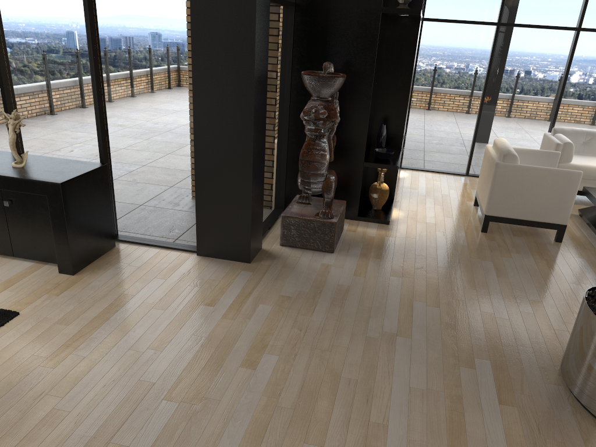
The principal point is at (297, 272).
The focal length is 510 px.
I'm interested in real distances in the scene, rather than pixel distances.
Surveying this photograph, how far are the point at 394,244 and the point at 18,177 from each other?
3245mm

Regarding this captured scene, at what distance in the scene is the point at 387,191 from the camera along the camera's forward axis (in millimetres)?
5676

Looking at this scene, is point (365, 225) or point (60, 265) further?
point (365, 225)

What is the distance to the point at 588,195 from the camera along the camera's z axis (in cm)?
588

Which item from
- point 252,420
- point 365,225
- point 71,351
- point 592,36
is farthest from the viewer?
point 592,36

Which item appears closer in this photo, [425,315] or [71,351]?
[71,351]

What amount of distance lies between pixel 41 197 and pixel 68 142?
0.78 m

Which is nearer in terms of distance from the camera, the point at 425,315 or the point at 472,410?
the point at 472,410

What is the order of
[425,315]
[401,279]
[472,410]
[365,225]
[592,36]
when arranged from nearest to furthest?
1. [472,410]
2. [425,315]
3. [401,279]
4. [365,225]
5. [592,36]

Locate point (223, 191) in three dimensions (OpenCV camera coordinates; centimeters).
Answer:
(-60, -66, 418)

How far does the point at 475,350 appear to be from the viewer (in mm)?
3402

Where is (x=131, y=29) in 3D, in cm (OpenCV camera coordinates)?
(-127, -185, 390)

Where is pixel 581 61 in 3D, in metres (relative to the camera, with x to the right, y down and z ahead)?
(3.71, -2.76, 6.74)

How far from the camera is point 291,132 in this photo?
17.4 ft

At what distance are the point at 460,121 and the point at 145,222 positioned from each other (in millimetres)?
4923

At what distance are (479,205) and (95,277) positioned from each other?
416 cm

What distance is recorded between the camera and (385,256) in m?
4.72

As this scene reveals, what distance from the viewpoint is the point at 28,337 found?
3.22 meters

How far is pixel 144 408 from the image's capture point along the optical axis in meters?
2.71

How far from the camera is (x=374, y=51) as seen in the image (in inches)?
190

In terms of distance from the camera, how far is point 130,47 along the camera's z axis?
3956mm

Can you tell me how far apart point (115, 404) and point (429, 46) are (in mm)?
6392

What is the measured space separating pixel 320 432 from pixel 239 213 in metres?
2.15
